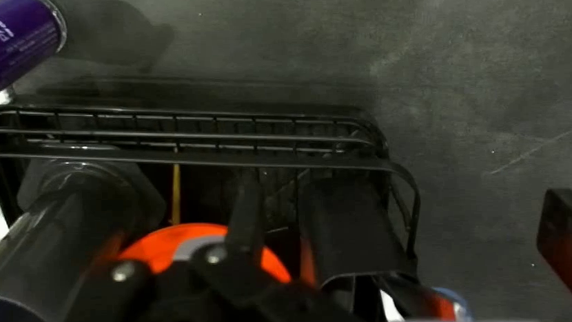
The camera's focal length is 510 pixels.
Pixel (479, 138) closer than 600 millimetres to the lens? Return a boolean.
true
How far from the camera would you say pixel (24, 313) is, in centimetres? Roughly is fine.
about 30 centimetres
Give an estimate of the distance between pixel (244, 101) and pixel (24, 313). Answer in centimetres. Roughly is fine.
about 20 centimetres
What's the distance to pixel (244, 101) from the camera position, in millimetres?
about 386 millimetres
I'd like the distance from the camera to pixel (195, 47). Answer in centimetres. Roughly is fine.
about 37 centimetres
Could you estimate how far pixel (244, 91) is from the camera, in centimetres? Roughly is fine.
about 38 centimetres
